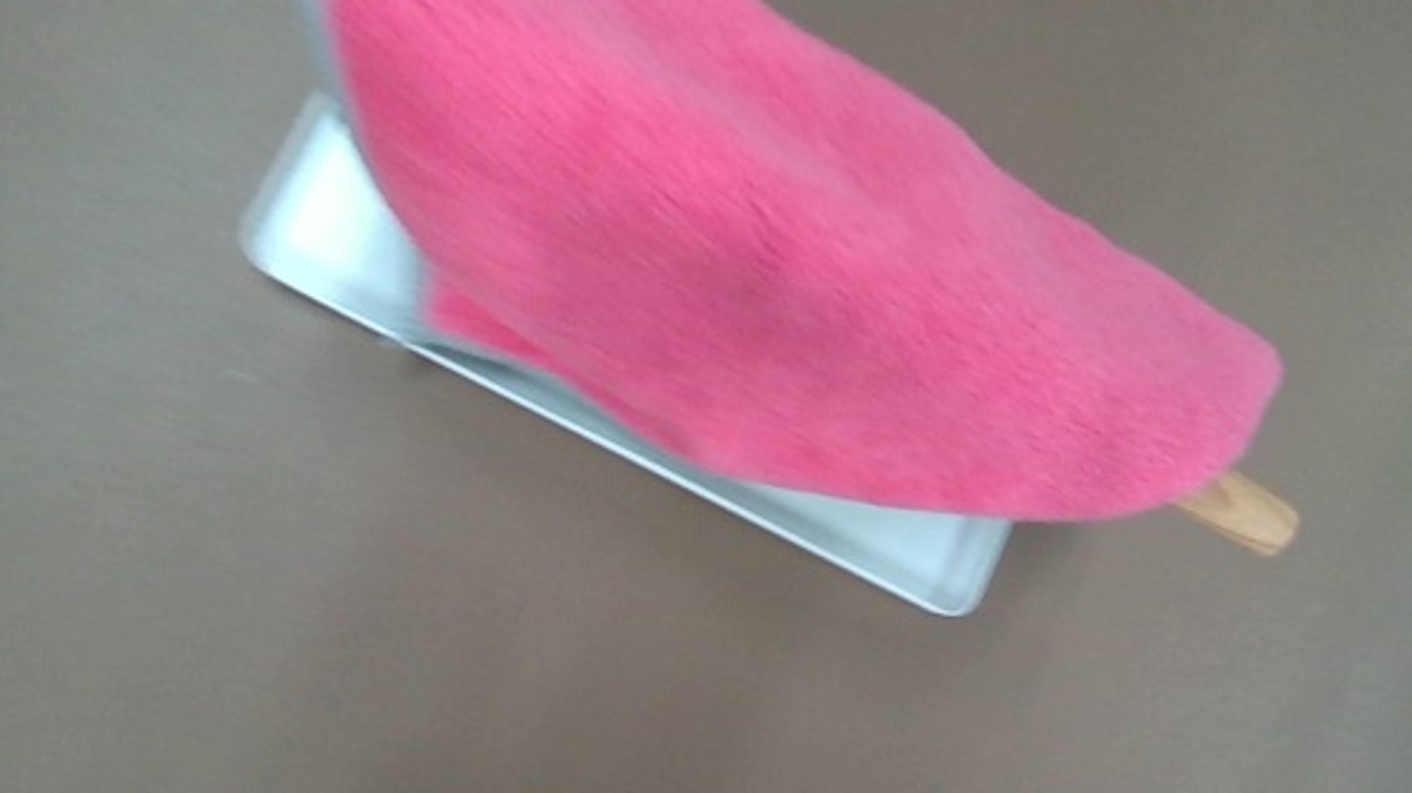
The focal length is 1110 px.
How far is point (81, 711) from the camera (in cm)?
27.7
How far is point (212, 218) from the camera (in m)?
0.285
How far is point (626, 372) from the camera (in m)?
0.229
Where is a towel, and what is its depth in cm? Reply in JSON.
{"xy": [663, 198], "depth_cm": 19.7}
